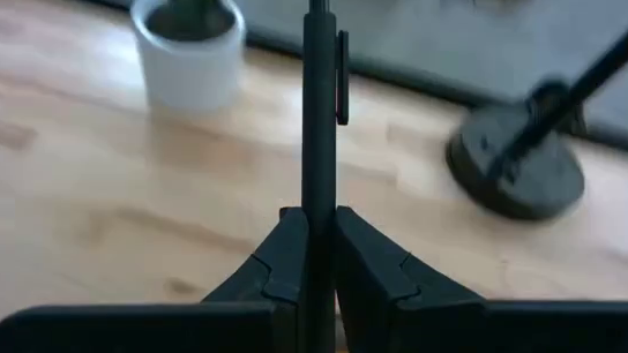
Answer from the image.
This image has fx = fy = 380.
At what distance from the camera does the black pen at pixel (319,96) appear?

Approximately 4.3 inches

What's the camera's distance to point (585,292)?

Approximately 13.4 inches

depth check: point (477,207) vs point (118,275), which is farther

Point (477,207)

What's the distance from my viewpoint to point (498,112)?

Approximately 16.2 inches

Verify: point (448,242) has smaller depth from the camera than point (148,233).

No

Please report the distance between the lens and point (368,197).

Approximately 13.6 inches

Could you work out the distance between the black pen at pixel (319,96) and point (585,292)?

Approximately 13.7 inches

